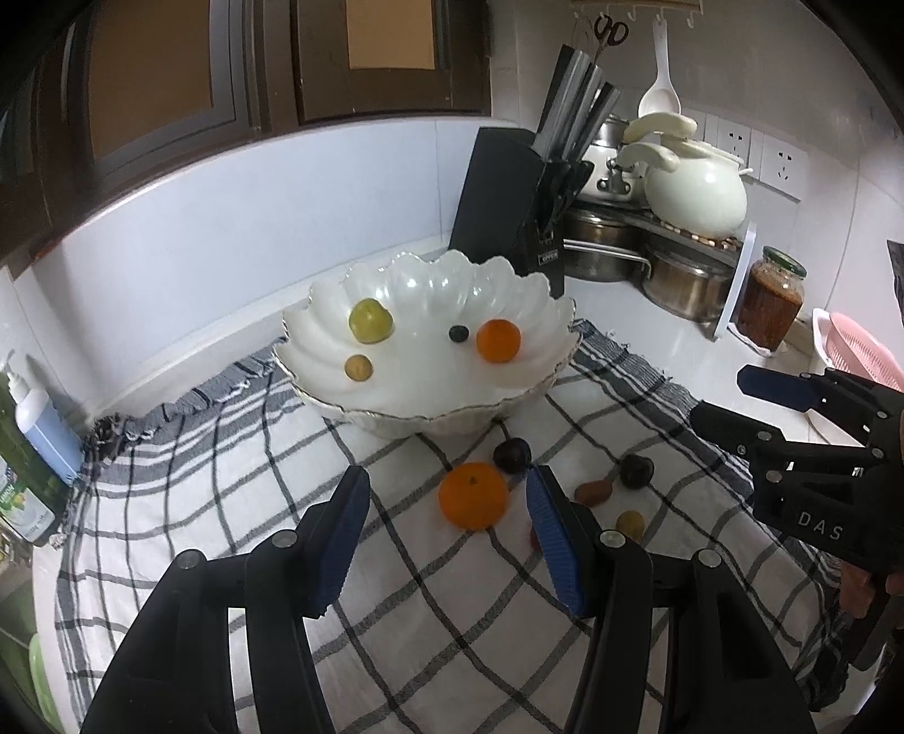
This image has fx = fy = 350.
Would the camera flash's light be weaker by the time it reached the orange seen at column 472, row 490 than at the black knife block seen at column 507, row 195?
Options: no | yes
-> no
If both were the same real size, which would look smaller in the photo: the black knife block seen at column 507, row 195 or the orange seen at column 472, row 490?
Options: the orange | the black knife block
-> the black knife block
